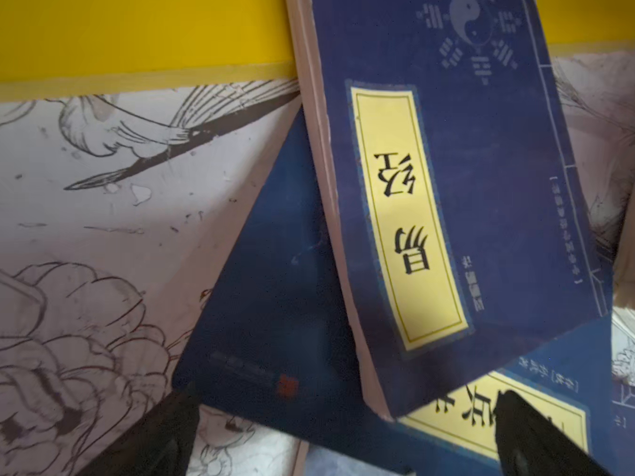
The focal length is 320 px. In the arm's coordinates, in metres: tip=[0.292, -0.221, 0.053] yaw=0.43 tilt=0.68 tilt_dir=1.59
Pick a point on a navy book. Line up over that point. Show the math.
Navy book: pixel (448, 179)
Spot straight below the gripper: (332, 389)
Gap right in the picture ≈ 0.048 m
Gap up in the picture ≈ 0.073 m
Picture right, in the arm's axes = (cos(yaw), sin(yaw)) = (cos(0.43), sin(0.43)) = (0.909, 0.417)
Picture up, in the arm's axes = (-sin(yaw), cos(yaw)) = (-0.417, 0.909)
Move = gap right · picture right + gap up · picture up = 0.048 · (0.909, 0.417) + 0.073 · (-0.417, 0.909) = (0.013, 0.086) m
New position = tip + move = (0.292, -0.221) + (0.013, 0.086) = (0.305, -0.135) m
Distance to move = √(0.013² + 0.086²) = 0.087 m
Lined up to begin with (within 0.02 m)? 0.087 ≥ 0.02, so no
